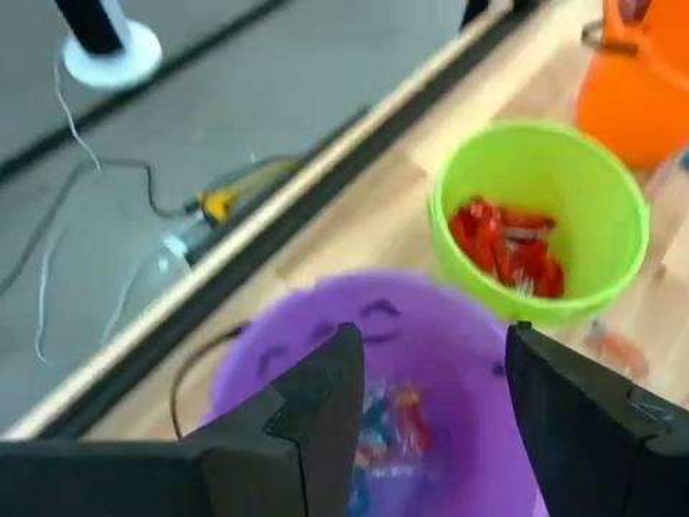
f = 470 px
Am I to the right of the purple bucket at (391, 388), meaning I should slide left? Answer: Yep
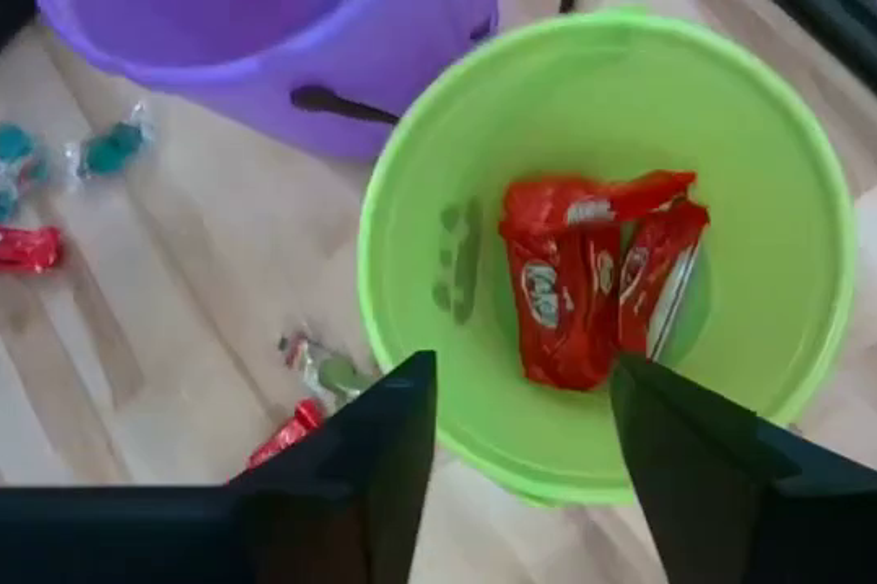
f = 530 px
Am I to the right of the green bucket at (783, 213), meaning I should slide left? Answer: Nope
